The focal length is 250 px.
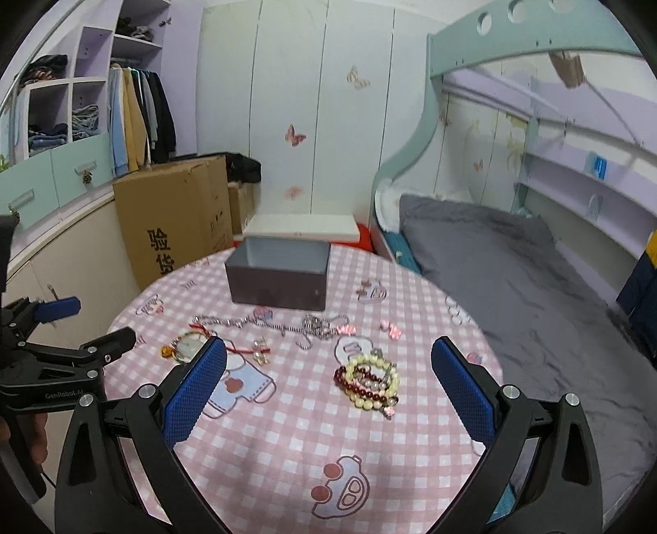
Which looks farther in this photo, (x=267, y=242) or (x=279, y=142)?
(x=279, y=142)

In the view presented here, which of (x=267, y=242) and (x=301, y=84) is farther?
(x=301, y=84)

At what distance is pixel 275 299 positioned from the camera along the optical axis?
1.157 feet

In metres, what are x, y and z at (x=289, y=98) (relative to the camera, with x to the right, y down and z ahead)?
(-0.217, -0.968, 1.211)

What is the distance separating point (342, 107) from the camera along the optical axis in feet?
4.10

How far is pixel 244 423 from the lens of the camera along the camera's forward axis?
0.679 ft

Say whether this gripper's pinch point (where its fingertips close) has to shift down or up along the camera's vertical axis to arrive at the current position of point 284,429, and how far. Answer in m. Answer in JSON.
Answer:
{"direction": "down", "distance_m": 0.120}

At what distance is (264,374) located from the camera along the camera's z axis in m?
0.26

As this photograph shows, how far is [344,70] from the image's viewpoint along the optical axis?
1.12m

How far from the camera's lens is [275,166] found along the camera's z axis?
56.19 inches

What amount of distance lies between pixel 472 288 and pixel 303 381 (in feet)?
2.42

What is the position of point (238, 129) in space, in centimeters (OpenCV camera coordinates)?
(-53.1, -82.1, 128.6)

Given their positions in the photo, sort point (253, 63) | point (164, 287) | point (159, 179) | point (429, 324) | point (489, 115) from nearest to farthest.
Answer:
point (429, 324) → point (164, 287) → point (159, 179) → point (253, 63) → point (489, 115)

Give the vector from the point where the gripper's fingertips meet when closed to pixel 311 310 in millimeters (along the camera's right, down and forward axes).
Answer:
(-25, 25, 230)

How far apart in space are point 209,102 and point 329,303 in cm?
149.2

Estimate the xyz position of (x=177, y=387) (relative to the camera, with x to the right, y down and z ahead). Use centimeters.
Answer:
(-5.2, 4.2, 7.0)

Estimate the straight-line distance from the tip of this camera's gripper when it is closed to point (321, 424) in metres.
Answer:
0.14

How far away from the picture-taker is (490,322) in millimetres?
632

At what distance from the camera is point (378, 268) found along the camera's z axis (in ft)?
1.53

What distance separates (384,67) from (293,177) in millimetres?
892

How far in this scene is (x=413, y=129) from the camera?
131.4 cm

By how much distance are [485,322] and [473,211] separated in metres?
0.85

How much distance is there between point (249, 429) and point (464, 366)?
8.34 inches

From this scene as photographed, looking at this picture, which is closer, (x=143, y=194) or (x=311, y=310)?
(x=311, y=310)

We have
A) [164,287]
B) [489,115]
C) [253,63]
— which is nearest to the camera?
[164,287]

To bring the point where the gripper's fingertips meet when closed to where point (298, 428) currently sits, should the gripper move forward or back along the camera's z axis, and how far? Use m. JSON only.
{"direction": "forward", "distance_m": 0.080}

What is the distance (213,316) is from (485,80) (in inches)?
73.45
